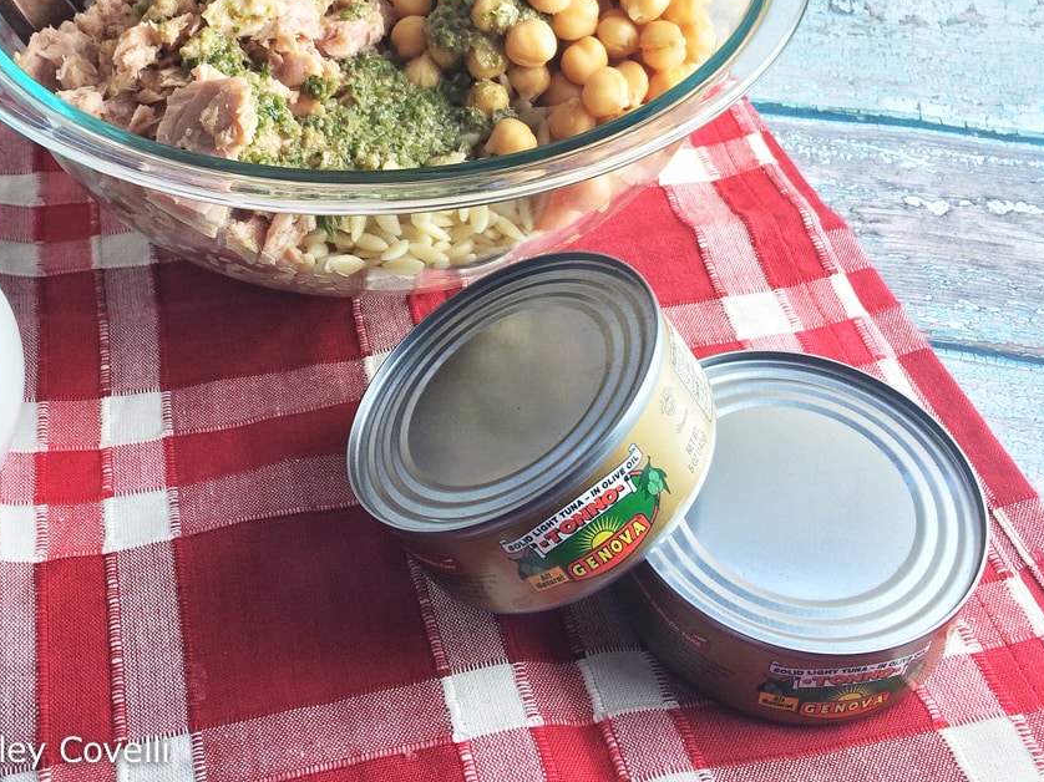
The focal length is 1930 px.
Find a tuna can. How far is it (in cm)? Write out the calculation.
Position in the image: (535, 432)
Opposite edges: (408, 548), (665, 318)
Size in the image = √((665 − 408)² + (548 − 318)²) = 345 px
Real size ≈ 8.4 cm
Depth = focal length × real size / size in the image = 1930 × 8.4 / 345 = 47.0 cm
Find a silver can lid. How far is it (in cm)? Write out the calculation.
Position in the image: (826, 512)
Opposite edges: (716, 441), (963, 602)
Size in the image = √((963 − 716)² + (602 − 441)²) = 295 px
Real size ≈ 7.2 cm
Depth = focal length × real size / size in the image = 1930 × 7.2 / 295 = 47.1 cm
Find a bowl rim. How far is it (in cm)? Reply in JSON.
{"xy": [368, 189], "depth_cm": 48.6}
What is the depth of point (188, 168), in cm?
49.0
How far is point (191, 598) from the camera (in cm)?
50.3
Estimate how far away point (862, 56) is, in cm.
69.0
